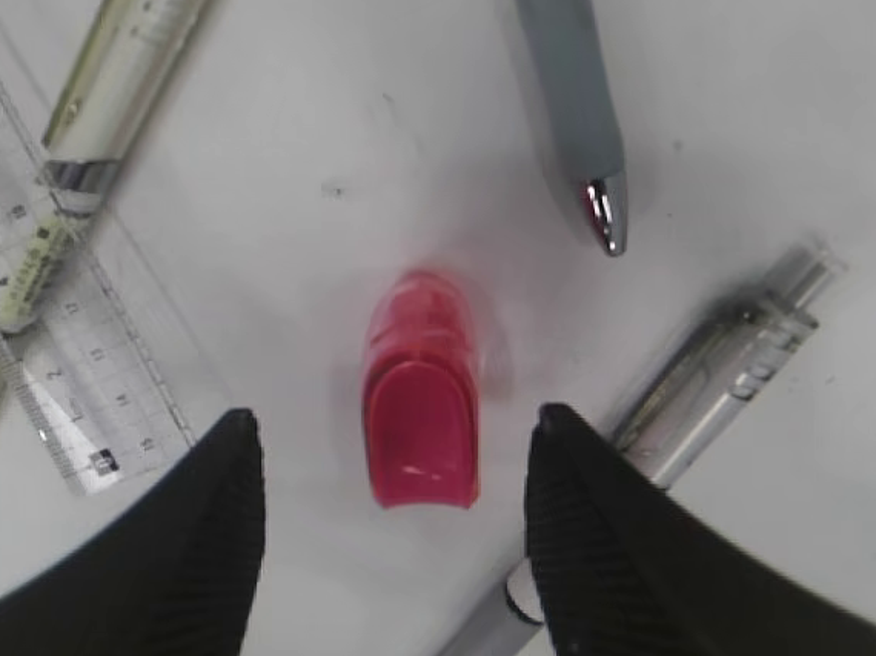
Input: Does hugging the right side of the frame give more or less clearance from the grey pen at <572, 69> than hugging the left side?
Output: less
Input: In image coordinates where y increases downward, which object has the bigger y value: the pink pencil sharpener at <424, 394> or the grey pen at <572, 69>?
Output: the pink pencil sharpener
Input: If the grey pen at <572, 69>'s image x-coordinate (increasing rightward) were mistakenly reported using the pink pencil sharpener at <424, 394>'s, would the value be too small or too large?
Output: too small
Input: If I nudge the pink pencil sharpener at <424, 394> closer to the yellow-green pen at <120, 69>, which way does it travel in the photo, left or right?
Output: left
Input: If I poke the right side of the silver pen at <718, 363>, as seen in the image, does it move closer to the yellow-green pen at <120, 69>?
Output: yes
